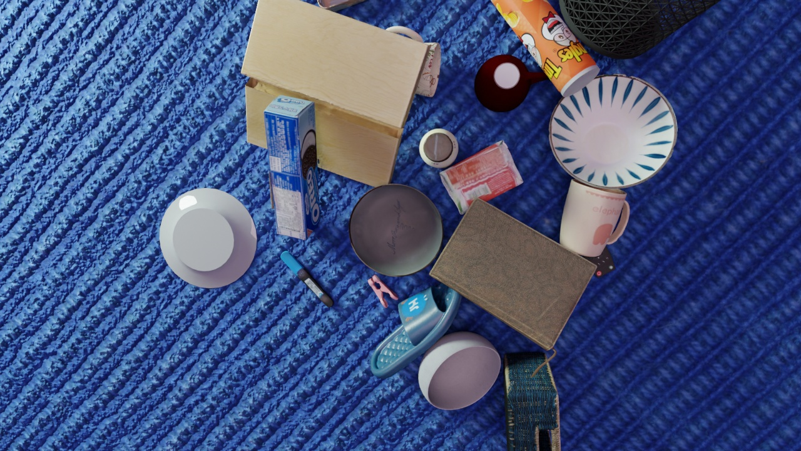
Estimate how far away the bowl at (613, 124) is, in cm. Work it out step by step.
Edges: (548, 129), (677, 129)
True size ~ 19.5 cm
Apparent size = 677 - 548 = 129 px
Focal length ~ 570 px
Distance from the camera = focal length * true size / apparent size = 570 * 19.5 / 129 = 86.2 cm
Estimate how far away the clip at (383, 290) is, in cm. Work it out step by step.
Edges: (368, 279), (387, 306)
True size ~ 5.6 cm
Apparent size = sqrt((387 - 368)**2 + (306 - 279)**2) = 33 px
Distance from the camera = focal length * true size / apparent size = 570 * 5.6 / 33 = 96.7 cm
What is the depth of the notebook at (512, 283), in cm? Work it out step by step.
Edges: (449, 238), (573, 310)
True size ~ 21.4 cm
Apparent size = sqrt((573 - 449)**2 + (310 - 238)**2) = 143 px
Distance from the camera = focal length * true size / apparent size = 570 * 21.4 / 143 = 85.3 cm
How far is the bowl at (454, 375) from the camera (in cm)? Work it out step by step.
Edges: (418, 370), (499, 370)
True size ~ 13.0 cm
Apparent size = 499 - 418 = 81 px
Distance from the camera = focal length * true size / apparent size = 570 * 13.0 / 81 = 91.5 cm
